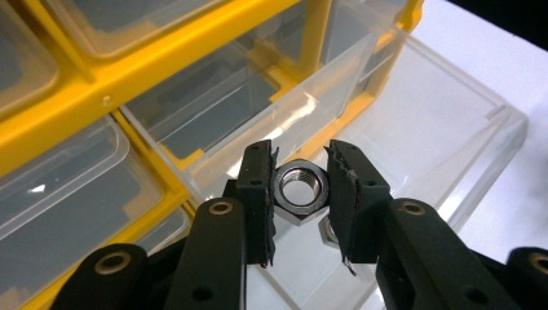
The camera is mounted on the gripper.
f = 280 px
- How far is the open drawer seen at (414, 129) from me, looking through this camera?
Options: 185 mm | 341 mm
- 341 mm
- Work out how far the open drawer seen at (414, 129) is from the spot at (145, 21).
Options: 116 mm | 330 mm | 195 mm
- 330 mm
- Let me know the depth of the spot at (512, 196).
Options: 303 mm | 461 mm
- 303 mm
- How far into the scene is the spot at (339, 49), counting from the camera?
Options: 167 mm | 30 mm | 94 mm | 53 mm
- 167 mm
